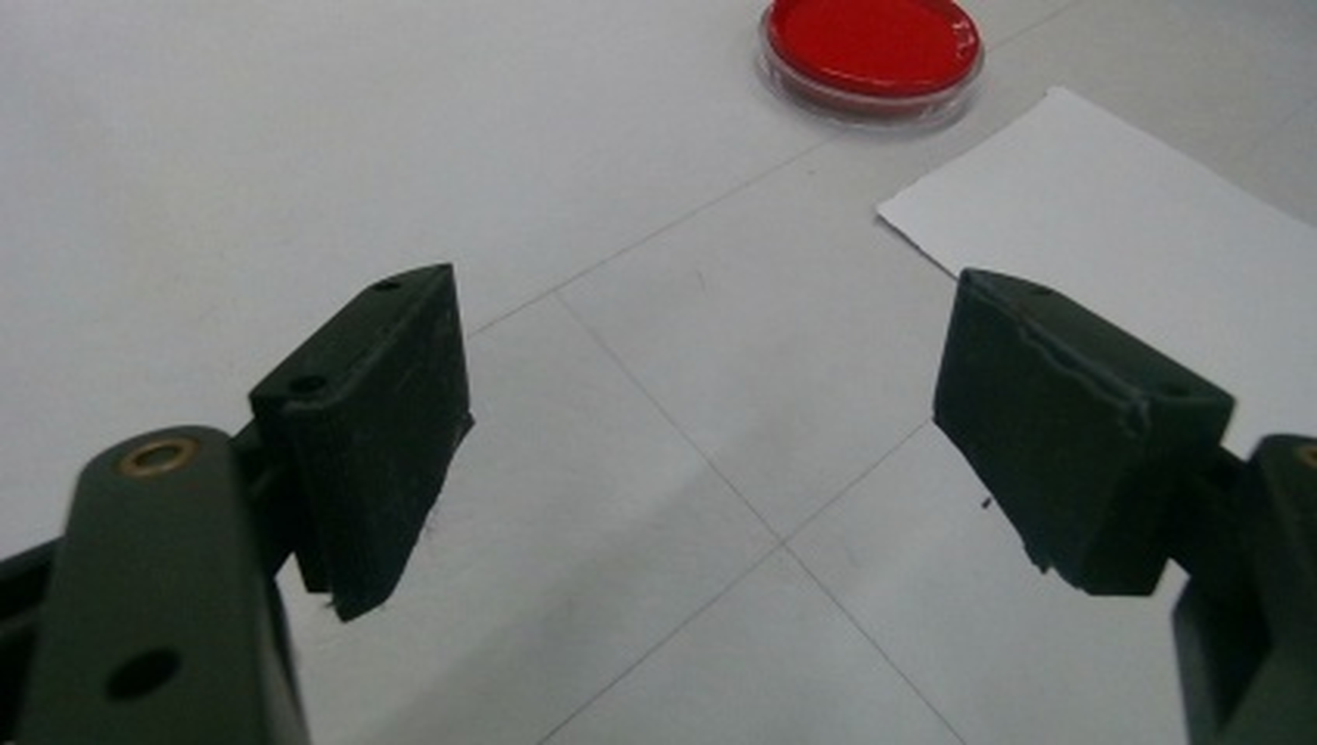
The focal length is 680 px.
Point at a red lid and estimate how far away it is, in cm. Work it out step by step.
Position in the image: (880, 48)
Opposite edges: (774, 48), (979, 48)
Size in pixels = 979 - 774 = 205 px
True size: about 7.4 cm
Distance = focal length * true size / size in pixels = 680 * 7.4 / 205 = 24.5 cm
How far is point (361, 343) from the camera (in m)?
0.082
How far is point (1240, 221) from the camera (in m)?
0.211
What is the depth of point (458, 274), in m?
0.191
